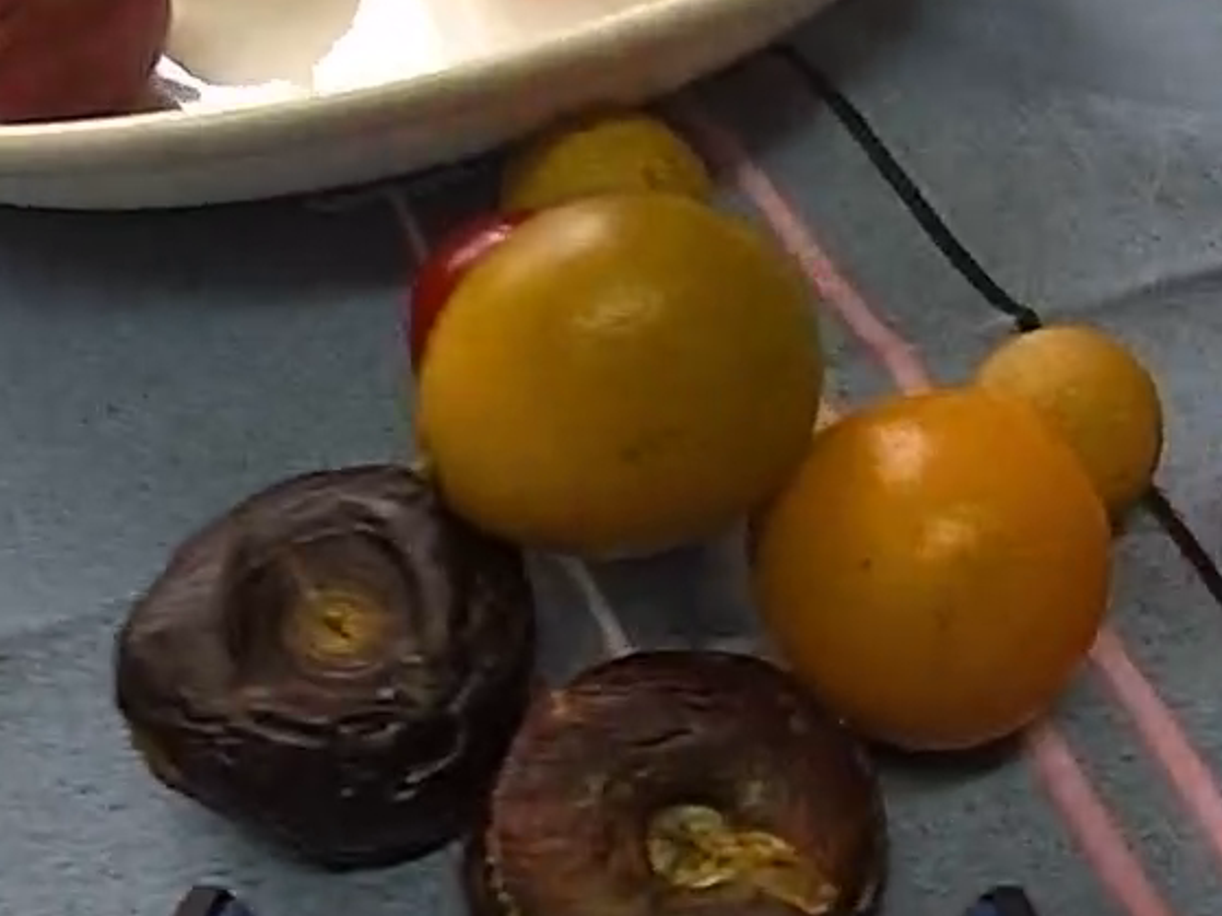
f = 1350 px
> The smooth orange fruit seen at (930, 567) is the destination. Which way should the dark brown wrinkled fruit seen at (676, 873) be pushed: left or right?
Right
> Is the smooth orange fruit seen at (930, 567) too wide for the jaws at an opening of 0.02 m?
Yes
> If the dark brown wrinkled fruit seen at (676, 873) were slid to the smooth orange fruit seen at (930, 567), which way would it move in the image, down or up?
Up
